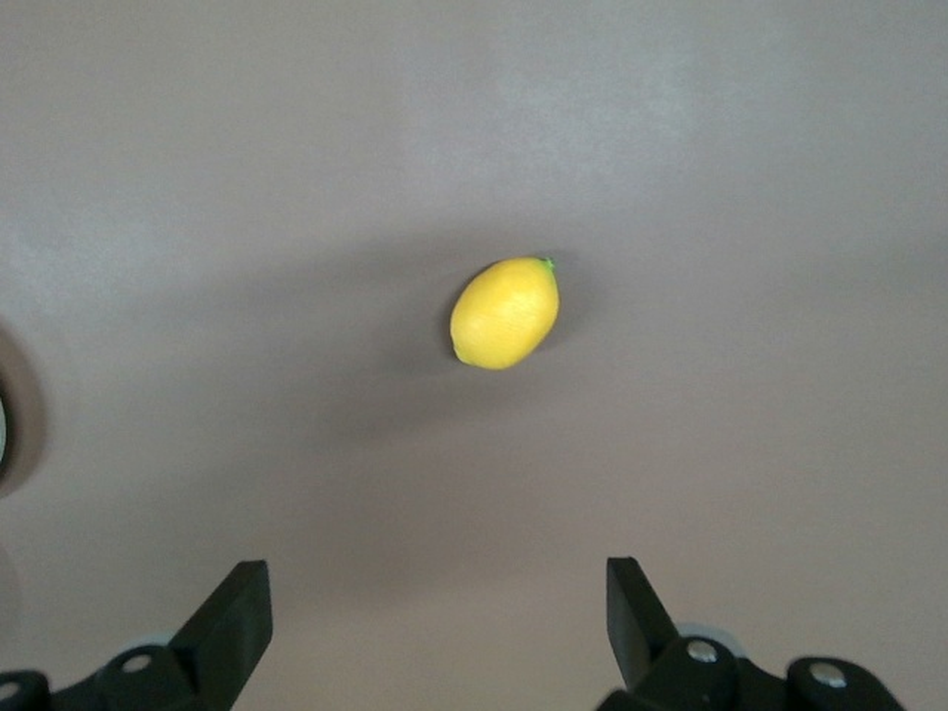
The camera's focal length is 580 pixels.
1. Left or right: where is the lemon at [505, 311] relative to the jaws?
right
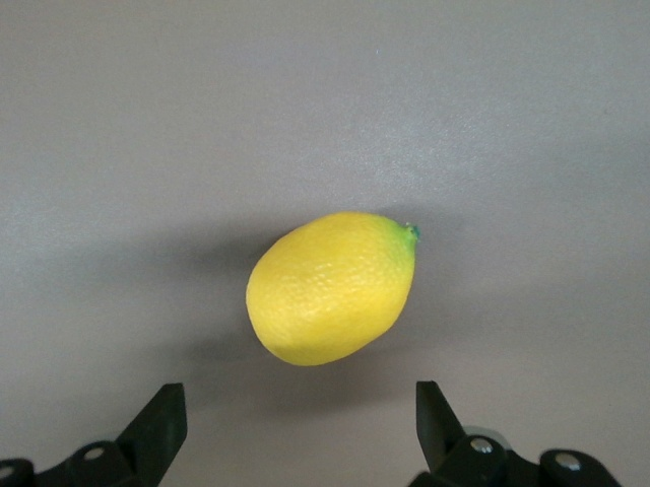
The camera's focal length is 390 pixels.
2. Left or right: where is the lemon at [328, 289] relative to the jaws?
right
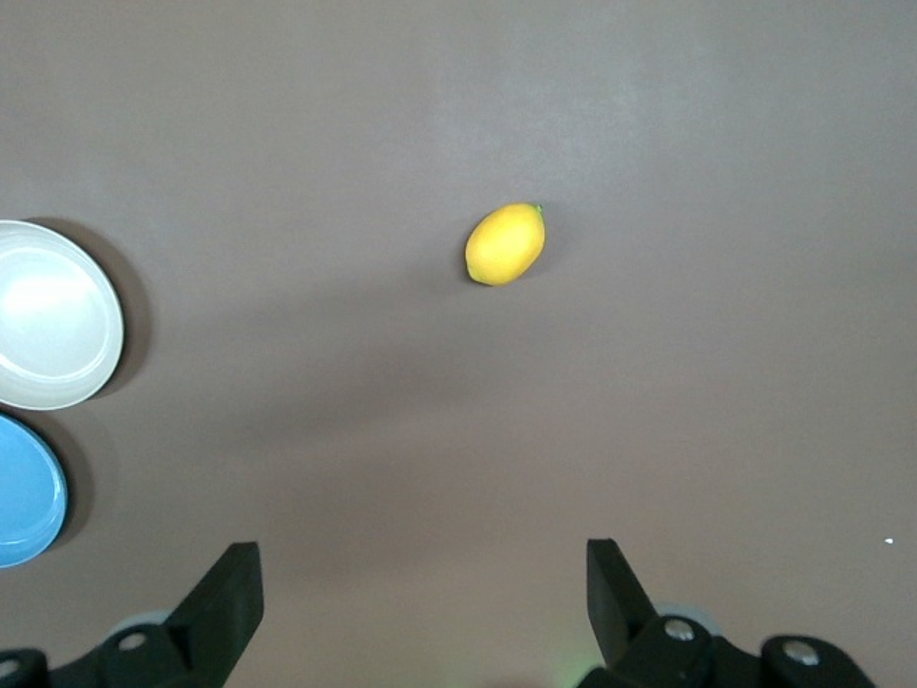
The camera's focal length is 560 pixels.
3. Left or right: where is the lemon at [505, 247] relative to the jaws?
right
